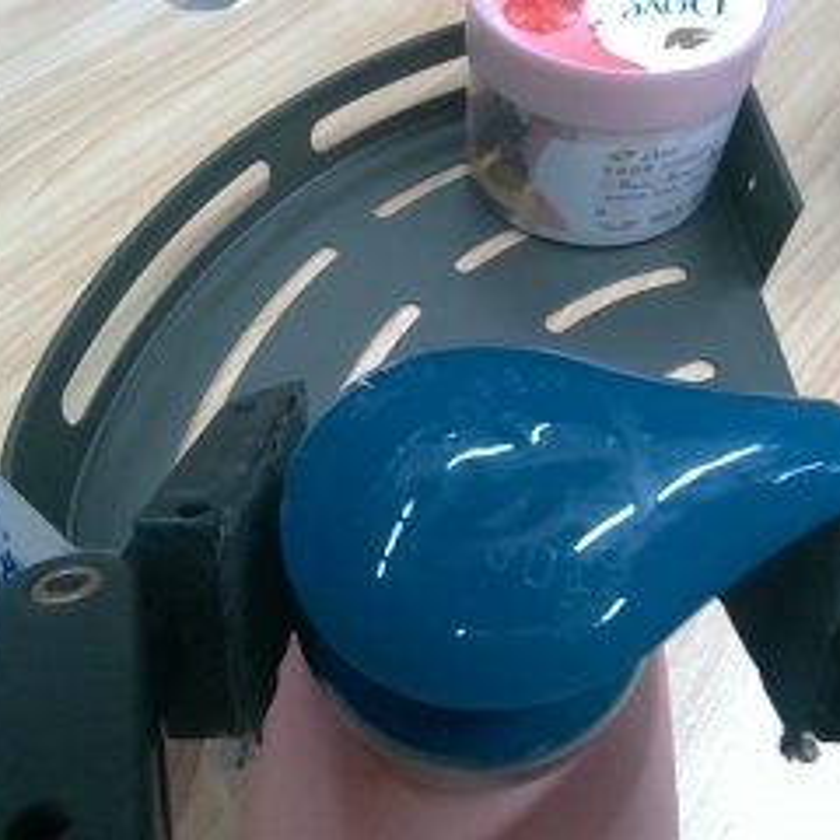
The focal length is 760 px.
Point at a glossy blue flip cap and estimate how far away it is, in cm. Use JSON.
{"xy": [533, 495], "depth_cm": 7.5}
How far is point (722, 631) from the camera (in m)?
0.20
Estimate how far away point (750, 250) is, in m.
0.26
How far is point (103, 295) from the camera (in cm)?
21.8
